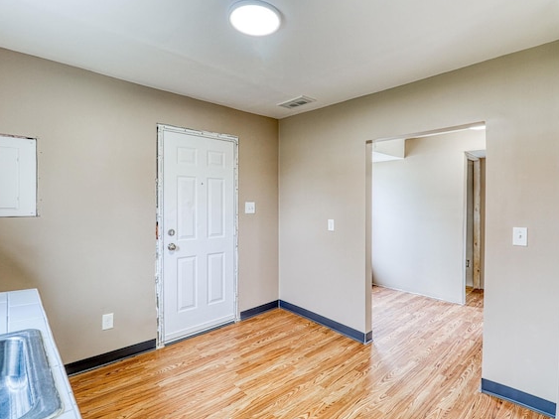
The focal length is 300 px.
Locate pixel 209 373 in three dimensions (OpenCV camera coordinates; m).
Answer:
(-0.55, 1.29, 2.38)

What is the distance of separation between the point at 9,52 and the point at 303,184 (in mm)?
2627

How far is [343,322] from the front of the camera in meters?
3.07

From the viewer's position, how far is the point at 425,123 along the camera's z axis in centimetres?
241

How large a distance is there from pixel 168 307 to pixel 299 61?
2.39 m

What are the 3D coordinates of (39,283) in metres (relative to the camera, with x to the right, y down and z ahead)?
(-1.71, 0.53, 2.17)

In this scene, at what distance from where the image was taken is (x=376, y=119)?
2736mm

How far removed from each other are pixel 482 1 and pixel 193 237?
108 inches

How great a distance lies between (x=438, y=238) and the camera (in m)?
4.10

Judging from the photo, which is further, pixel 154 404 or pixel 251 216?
pixel 251 216

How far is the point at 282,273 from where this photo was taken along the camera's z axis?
12.2 feet

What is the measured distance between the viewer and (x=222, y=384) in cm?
224

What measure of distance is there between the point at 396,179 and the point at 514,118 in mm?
2605

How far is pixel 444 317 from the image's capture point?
11.4 feet

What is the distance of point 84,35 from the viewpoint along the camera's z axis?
1.84 m

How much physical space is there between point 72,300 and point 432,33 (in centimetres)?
305

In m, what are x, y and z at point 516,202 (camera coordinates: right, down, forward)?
(1.56, -0.05, 1.97)

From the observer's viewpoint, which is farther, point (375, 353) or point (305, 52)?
point (375, 353)

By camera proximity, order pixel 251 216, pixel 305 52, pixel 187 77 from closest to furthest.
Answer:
pixel 305 52, pixel 187 77, pixel 251 216

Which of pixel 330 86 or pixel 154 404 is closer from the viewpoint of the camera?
pixel 154 404

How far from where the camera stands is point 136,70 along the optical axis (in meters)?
2.32

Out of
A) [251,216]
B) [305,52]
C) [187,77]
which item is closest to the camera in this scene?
[305,52]

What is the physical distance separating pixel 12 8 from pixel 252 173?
7.41 feet
